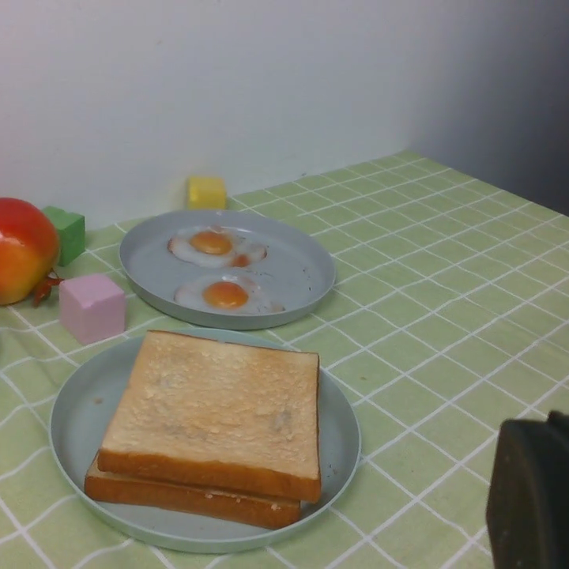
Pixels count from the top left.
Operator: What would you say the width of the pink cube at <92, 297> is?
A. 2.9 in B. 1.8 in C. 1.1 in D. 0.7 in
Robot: B
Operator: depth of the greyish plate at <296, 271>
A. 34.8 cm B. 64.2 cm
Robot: B
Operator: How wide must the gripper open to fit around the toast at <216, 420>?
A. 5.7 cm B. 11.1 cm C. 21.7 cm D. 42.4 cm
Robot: B
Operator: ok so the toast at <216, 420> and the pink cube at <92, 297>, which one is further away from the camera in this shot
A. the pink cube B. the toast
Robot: A
